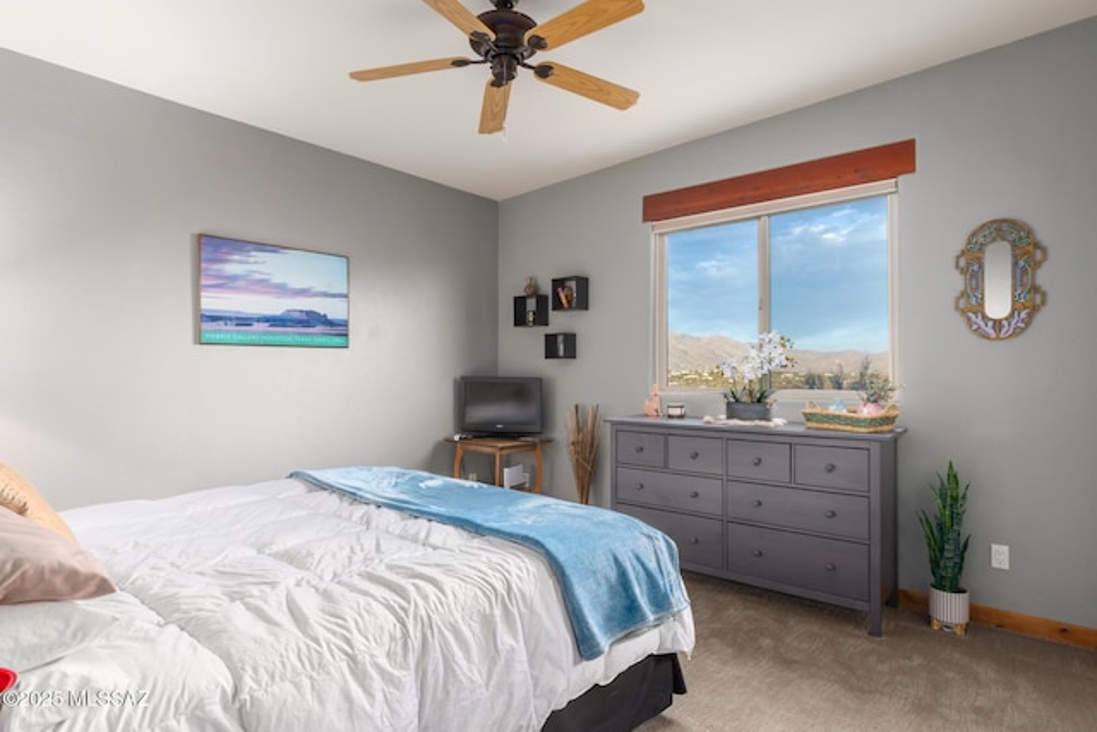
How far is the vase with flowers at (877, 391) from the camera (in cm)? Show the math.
Edge pixels: (876, 372), (876, 414)
Physical size ≈ 20.3 cm
Apparent size = 414 - 372 = 42 px
Focal length ≈ 610 px
Distance = focal length × physical size / apparent size = 610 × 20.3 / 42 = 294.8 cm
